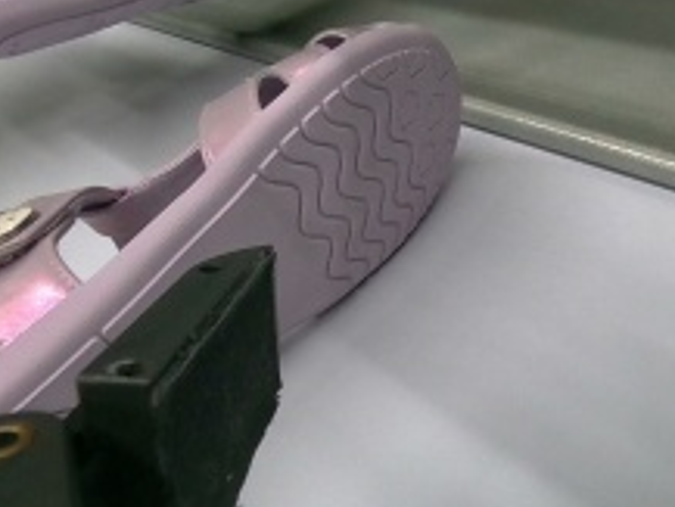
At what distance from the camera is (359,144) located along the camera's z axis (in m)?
0.179

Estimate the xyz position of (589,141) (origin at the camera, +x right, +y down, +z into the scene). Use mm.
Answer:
(84, -37, 214)

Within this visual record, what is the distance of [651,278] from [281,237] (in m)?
0.100

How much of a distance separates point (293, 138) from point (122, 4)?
0.512ft

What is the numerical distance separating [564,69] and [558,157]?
0.178 ft

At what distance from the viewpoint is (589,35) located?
0.270 meters

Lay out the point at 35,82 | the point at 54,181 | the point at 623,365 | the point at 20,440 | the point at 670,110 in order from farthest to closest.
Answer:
1. the point at 35,82
2. the point at 54,181
3. the point at 670,110
4. the point at 623,365
5. the point at 20,440

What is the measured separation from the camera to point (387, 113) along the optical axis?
0.600ft

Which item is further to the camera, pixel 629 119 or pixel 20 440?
pixel 629 119

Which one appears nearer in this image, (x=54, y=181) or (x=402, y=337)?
(x=402, y=337)

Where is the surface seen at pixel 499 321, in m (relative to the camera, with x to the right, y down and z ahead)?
(0.045, 0.019, 0.184)

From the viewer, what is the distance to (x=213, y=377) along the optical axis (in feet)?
0.258

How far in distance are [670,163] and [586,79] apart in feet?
0.222

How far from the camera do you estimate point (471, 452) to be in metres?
0.160

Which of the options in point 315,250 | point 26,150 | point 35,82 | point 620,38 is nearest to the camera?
point 315,250

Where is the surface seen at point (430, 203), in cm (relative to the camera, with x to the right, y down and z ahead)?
(3.1, -1.6, 22.1)

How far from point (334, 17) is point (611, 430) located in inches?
10.87

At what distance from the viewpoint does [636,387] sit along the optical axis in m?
0.155

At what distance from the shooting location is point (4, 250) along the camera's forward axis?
0.165 meters

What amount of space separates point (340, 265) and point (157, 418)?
0.423 ft

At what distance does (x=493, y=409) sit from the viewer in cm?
16.5

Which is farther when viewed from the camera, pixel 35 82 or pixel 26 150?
pixel 35 82

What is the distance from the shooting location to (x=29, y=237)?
167mm
